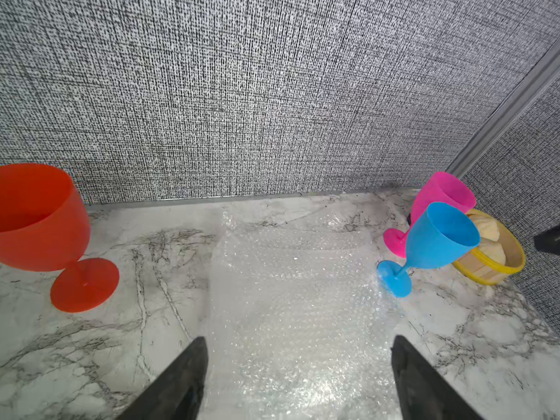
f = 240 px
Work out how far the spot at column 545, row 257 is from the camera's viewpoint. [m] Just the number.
0.501
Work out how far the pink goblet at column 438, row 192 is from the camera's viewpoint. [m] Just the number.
0.381
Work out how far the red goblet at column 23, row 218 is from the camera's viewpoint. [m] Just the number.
0.255
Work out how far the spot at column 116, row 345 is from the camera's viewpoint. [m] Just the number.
0.304
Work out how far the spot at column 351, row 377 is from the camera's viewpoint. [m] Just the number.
0.328
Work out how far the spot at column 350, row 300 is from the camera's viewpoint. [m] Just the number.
0.401
